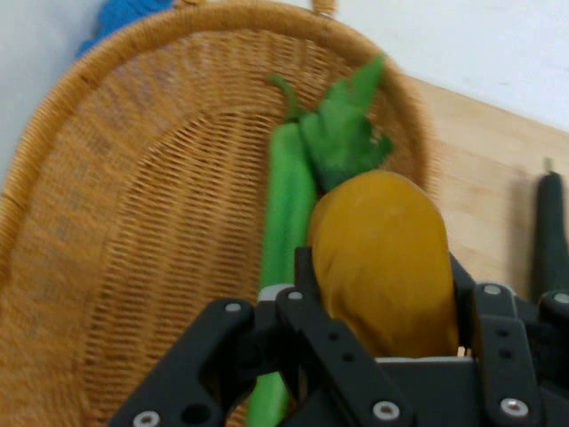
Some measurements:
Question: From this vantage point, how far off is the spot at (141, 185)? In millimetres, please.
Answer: 404 millimetres or so.

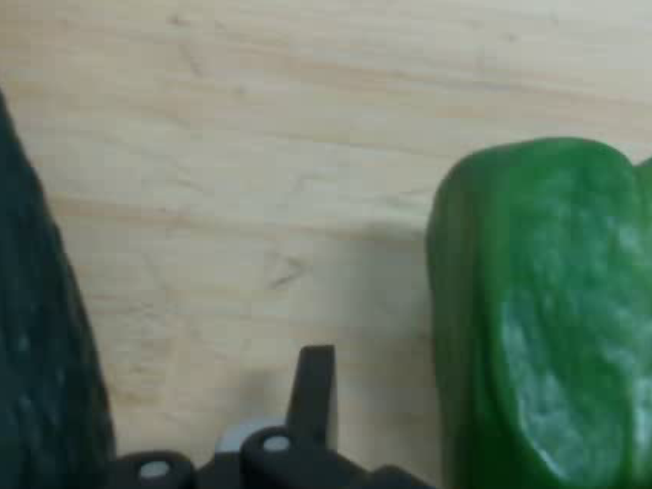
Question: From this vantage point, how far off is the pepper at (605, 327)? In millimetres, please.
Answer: 156 millimetres or so.

